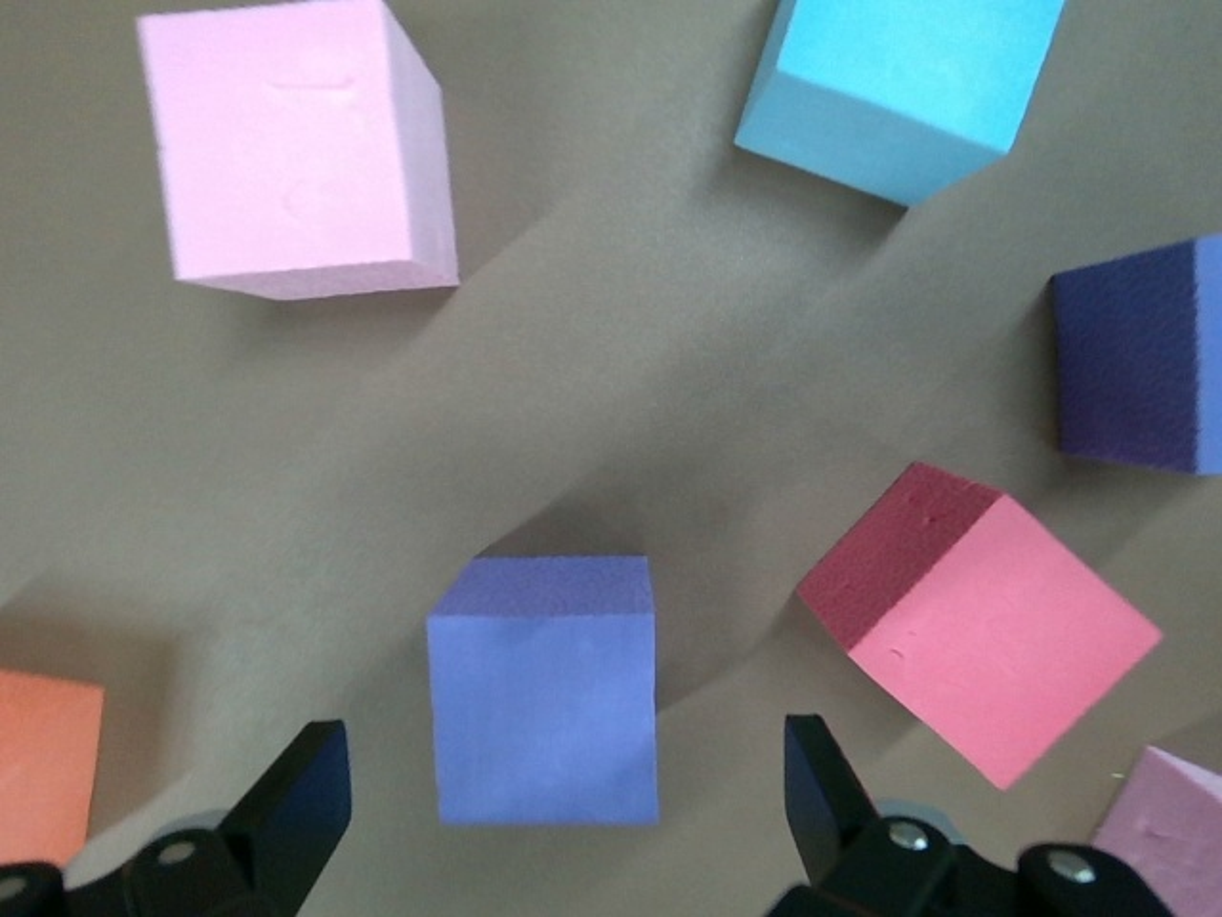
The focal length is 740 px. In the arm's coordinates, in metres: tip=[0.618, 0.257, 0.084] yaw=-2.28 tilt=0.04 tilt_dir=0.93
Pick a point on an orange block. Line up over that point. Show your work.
Orange block: at (48, 715)
Where the gripper would land: (577, 674)
Offset right in the image: about -0.179 m
Offset up in the image: about -0.031 m
Image right, in the arm's axes = (cos(yaw), sin(yaw)) = (cos(-2.28), sin(-2.28)) = (-0.651, -0.759)
Image up, in the arm's axes = (-sin(yaw), cos(yaw)) = (0.759, -0.651)
Move = offset right * image right + offset up * image up = -0.179 * (-0.651, -0.759) + (-0.031) * (0.759, -0.651) = (0.093, 0.156) m
Target = tip + move = (0.618, 0.257) + (0.093, 0.156) = (0.711, 0.413) m
Length of the move = sqrt(0.093^2 + 0.156^2) = 0.182 m
Lined up already (within 0.02 m)? 0.182 >= 0.02, so no
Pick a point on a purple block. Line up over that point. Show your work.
Purple block: at (541, 640)
Where the gripper would land: (577, 674)
Offset right in the image: about -0.009 m
Offset up in the image: about 0.009 m
Image right, in the arm's axes = (cos(yaw), sin(yaw)) = (cos(-2.28), sin(-2.28)) = (-0.651, -0.759)
Image up, in the arm's axes = (-sin(yaw), cos(yaw)) = (0.759, -0.651)
Move = offset right * image right + offset up * image up = -0.009 * (-0.651, -0.759) + 0.009 * (0.759, -0.651) = (0.013, 0.001) m
Target = tip + move = (0.618, 0.257) + (0.013, 0.001) = (0.631, 0.258) m
Length of the move = sqrt(0.013^2 + 0.001^2) = 0.013 m
Lined up already (within 0.02 m)? 0.013 < 0.02, so yes
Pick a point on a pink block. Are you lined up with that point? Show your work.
Pink block: at (298, 123)
Where the gripper would land: (577, 674)
Offset right in the image: about -0.065 m
Offset up in the image: about 0.140 m
Image right, in the arm's axes = (cos(yaw), sin(yaw)) = (cos(-2.28), sin(-2.28)) = (-0.651, -0.759)
Image up, in the arm's axes = (-sin(yaw), cos(yaw)) = (0.759, -0.651)
Move = offset right * image right + offset up * image up = -0.065 * (-0.651, -0.759) + 0.140 * (0.759, -0.651) = (0.149, -0.042) m
Target = tip + move = (0.618, 0.257) + (0.149, -0.042) = (0.767, 0.215) m
Length of the move = sqrt(0.149^2 + (-0.042)^2) = 0.155 m
Lined up (within 0.02 m)? 0.155 >= 0.02, so no
